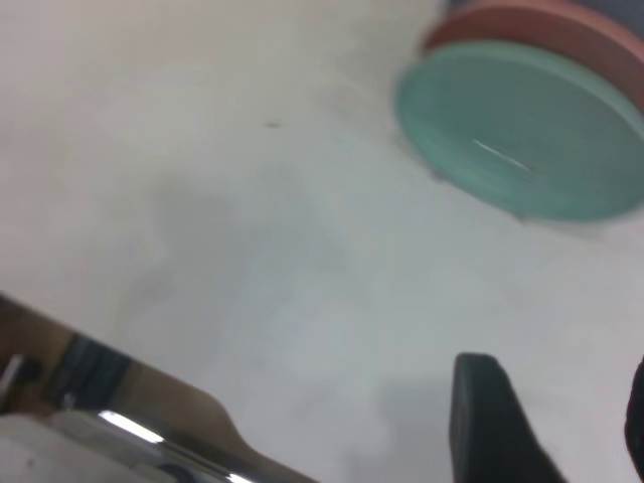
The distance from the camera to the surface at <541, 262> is 0.533 m.
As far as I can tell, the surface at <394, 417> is 0.513 m from the camera.
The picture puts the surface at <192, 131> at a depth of 0.583 m.
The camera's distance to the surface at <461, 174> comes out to 0.552 m.
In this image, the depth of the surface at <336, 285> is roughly 0.540 m.
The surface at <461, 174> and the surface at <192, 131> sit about 0.254 m from each other.
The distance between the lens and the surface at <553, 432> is 0.502 m.
